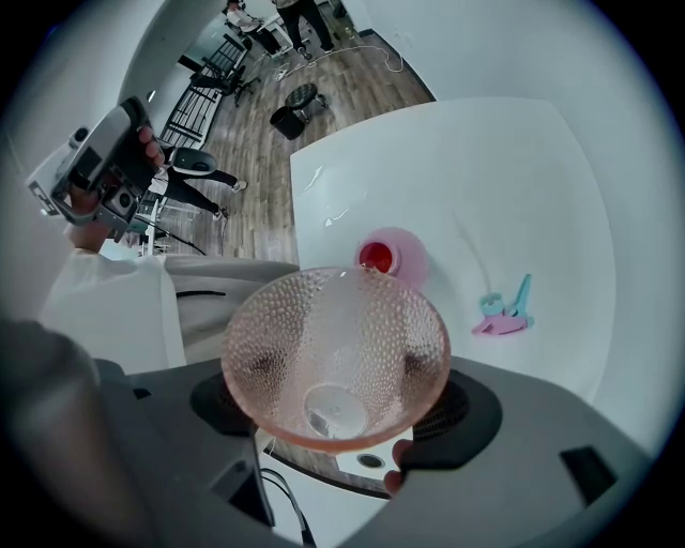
<question>how far the pink container near (391,254) from point (429,256)
Roughly is fine. Write numbers in words.</question>
<answer>fifteen centimetres</answer>
<question>how far point (441,336) from point (363,211)
Roughly is fine. Write numbers in words.</question>
<answer>twenty-three centimetres</answer>
<question>how far point (381,246) from point (461,295)
Roughly is fine. Write numbers in words.</question>
<answer>eighteen centimetres</answer>
